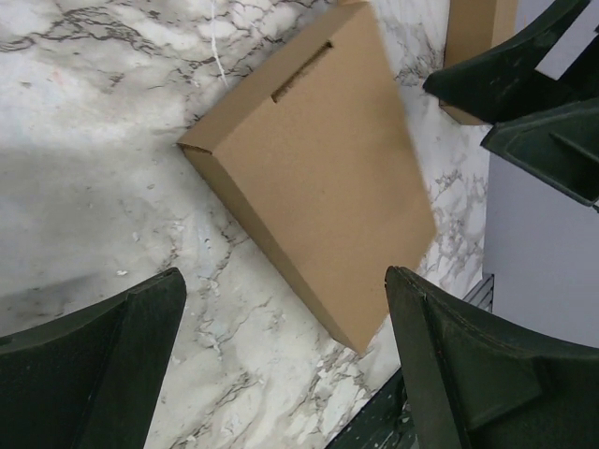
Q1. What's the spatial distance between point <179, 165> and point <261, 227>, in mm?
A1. 51 mm

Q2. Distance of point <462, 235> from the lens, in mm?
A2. 556 mm

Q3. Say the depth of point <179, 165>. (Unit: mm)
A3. 179 mm

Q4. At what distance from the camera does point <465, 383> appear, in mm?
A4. 79 mm

